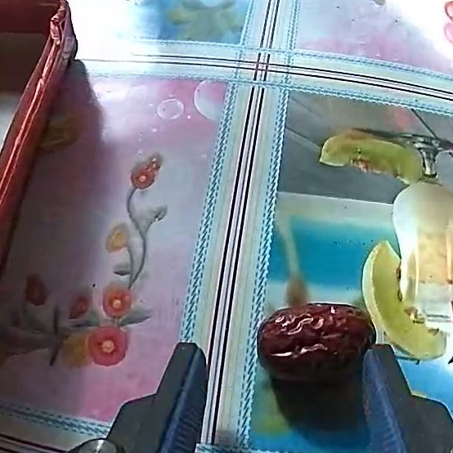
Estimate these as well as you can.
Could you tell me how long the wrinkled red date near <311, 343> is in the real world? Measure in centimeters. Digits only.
3.1
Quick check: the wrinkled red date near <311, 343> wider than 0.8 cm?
Yes.
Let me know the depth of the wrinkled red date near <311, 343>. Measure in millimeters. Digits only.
125
